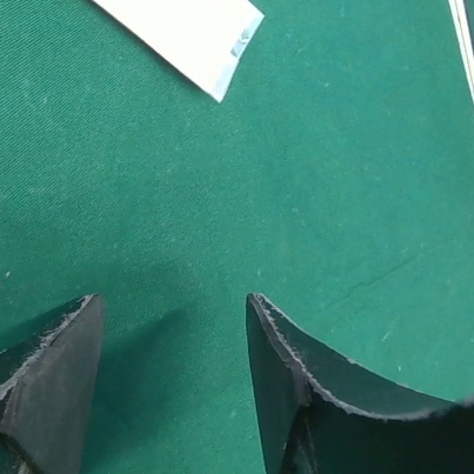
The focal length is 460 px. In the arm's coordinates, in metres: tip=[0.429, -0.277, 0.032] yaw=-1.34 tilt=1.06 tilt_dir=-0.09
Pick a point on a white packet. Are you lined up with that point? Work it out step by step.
White packet: pixel (160, 5)
Spot straight below the gripper: (153, 300)
Error right in the image ~ -0.002 m
Error up in the image ~ 0.110 m
Image right, in the arm's axes = (cos(yaw), sin(yaw)) = (cos(-1.34), sin(-1.34)) = (0.229, -0.973)
Image up, in the arm's axes = (-sin(yaw), cos(yaw)) = (0.973, 0.229)
Move = error right * image right + error up * image up = -0.002 * (0.229, -0.973) + 0.110 * (0.973, 0.229) = (0.107, 0.027) m
Goal = tip + move = (0.429, -0.277) + (0.107, 0.027) = (0.536, -0.250) m
Distance to move = sqrt(0.107**2 + 0.027**2) = 0.110 m
Lined up (within 0.02 m)? 0.110 >= 0.02, so no
